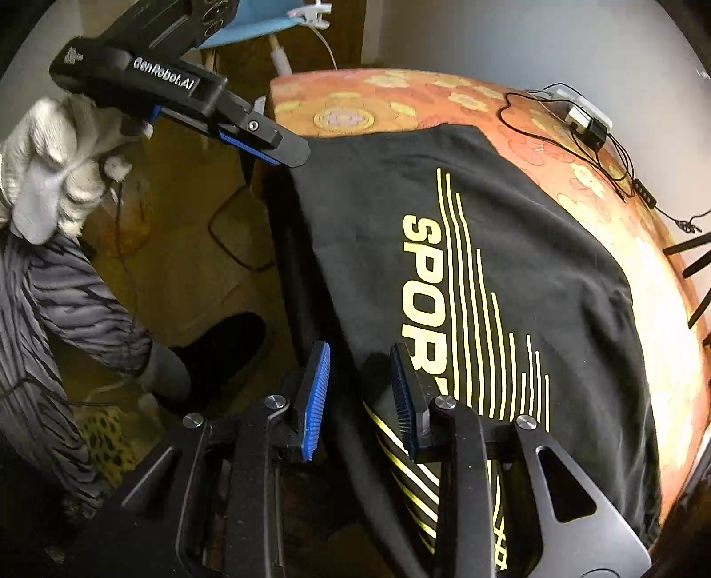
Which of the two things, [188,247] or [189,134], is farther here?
[189,134]

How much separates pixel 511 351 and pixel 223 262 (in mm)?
589

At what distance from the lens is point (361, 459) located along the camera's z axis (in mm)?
102

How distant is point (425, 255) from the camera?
15.9 cm

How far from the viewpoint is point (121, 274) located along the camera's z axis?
0.53 metres

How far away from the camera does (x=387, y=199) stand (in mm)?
180

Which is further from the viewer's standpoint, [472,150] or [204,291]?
[204,291]

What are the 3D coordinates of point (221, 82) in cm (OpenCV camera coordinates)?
(-5.8, -8.4, 8.2)

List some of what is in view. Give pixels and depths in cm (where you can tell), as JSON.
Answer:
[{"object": "white knitted glove", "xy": [58, 165]}, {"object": "black pants", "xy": [467, 249], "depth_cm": 16.3}, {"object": "small white box", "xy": [578, 114]}]

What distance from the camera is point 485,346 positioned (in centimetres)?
13.2

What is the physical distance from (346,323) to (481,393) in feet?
0.25

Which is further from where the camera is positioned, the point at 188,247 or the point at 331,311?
the point at 188,247

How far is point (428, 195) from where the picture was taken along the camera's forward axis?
18.4cm

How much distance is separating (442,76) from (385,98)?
20.6 cm

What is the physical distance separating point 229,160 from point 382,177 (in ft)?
2.46

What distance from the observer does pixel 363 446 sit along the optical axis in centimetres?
10.5

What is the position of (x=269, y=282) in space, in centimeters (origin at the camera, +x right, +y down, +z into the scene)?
(-18.3, 0.1, 55.1)

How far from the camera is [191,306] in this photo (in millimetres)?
514
